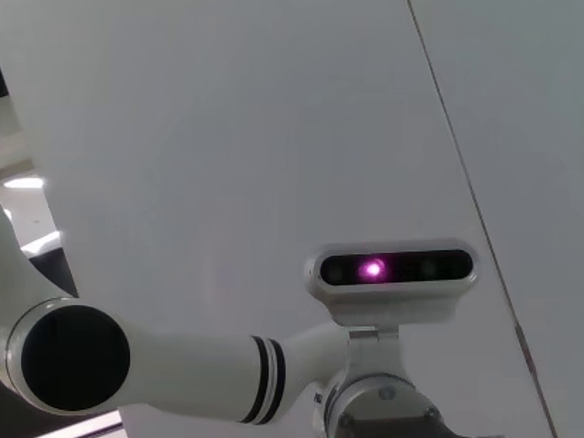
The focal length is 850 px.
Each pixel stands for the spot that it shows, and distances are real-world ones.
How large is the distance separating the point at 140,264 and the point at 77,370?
0.318 meters

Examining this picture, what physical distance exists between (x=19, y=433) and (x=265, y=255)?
11.781 feet

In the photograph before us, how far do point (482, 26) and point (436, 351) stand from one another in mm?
283

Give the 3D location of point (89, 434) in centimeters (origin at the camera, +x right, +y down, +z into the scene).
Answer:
(-93.6, 99.9, 392.1)

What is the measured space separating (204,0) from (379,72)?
16.7 cm

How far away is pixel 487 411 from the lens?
2.433ft

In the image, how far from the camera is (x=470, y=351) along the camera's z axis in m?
0.744

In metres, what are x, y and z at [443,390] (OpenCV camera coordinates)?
(0.132, 0.151, 0.745)

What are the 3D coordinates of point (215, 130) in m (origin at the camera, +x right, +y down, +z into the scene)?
(-0.068, -0.078, 0.765)

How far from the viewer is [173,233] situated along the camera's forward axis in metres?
0.765

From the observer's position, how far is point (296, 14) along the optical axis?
763mm

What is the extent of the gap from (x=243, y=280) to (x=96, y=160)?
0.171m

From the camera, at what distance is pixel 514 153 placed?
745 millimetres

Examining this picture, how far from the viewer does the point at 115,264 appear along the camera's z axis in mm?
768

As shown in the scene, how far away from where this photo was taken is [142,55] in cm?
77.2

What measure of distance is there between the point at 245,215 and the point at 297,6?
0.618ft

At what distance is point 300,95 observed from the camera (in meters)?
0.760

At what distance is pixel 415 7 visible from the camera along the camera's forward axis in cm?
75.5
